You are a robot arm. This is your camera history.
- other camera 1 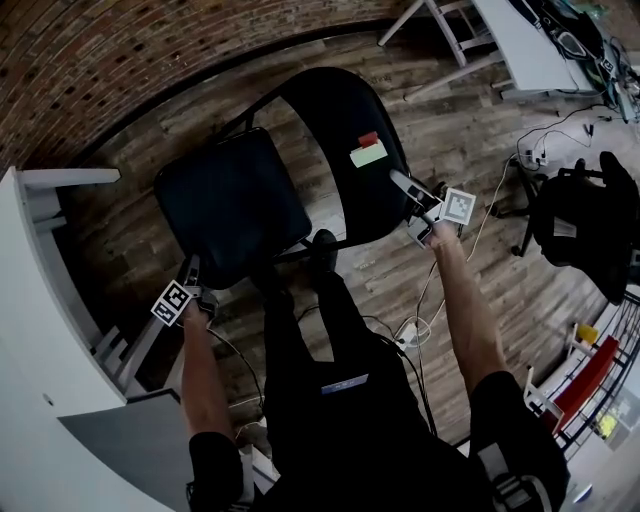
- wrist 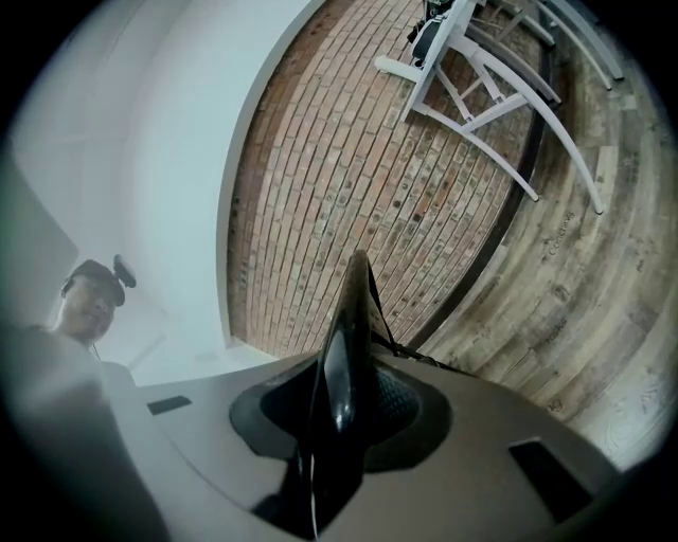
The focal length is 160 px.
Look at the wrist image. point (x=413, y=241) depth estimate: 71.4cm
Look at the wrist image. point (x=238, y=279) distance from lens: 97.3cm
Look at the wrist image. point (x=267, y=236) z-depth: 81.1cm
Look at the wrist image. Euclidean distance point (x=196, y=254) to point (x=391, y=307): 121.1cm
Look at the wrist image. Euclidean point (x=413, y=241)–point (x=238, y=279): 109.2cm
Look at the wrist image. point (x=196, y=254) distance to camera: 76.2cm
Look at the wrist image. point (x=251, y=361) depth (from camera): 118.7cm
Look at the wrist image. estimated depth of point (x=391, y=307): 88.5cm
